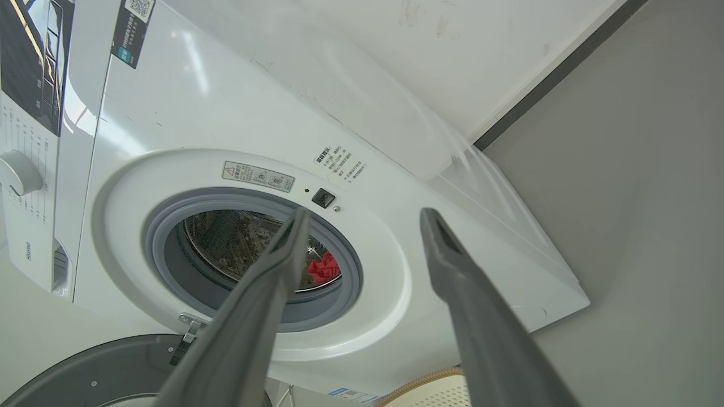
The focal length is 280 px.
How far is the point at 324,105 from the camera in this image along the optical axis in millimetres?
274

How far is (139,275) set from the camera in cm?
45.9

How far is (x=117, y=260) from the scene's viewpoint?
437 mm

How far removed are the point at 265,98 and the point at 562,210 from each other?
63.3 centimetres

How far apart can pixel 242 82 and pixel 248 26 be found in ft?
0.270

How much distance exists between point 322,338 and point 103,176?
0.448 metres

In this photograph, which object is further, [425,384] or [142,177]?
[425,384]

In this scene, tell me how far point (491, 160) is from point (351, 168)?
700 millimetres

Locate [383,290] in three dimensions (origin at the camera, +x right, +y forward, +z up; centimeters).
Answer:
(3.8, 45.6, -14.7)

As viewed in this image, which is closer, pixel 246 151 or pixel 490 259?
pixel 246 151

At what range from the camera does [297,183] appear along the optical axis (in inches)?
13.15

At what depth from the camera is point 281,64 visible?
27.4 centimetres

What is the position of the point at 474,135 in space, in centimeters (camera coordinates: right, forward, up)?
(36.5, 89.1, 20.7)

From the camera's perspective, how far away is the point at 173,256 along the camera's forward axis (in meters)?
0.461

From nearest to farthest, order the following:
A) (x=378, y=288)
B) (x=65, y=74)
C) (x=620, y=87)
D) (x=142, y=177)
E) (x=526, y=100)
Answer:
1. (x=65, y=74)
2. (x=142, y=177)
3. (x=378, y=288)
4. (x=620, y=87)
5. (x=526, y=100)

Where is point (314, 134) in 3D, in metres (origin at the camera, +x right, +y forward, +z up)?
(-0.044, 0.275, 0.065)

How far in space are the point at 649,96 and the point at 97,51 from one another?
89.0 cm

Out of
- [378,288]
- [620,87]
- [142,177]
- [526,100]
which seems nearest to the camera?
[142,177]

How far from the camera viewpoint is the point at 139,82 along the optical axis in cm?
25.1

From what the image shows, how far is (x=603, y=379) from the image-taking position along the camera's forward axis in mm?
392

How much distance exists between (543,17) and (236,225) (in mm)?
966

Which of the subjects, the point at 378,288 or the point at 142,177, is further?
the point at 378,288

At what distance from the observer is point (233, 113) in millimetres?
265
